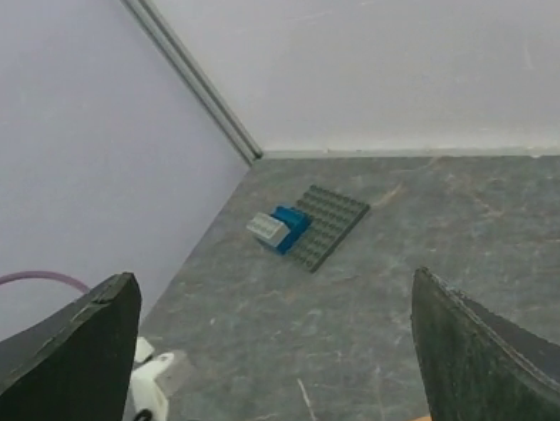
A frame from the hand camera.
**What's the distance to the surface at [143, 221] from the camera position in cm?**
103.0 centimeters

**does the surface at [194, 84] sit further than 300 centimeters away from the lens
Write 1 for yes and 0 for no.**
0

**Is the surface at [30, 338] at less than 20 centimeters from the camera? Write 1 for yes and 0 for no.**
1

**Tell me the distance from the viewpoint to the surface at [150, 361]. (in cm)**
55.9 centimeters

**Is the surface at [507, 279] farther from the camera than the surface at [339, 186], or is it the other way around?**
the surface at [339, 186]

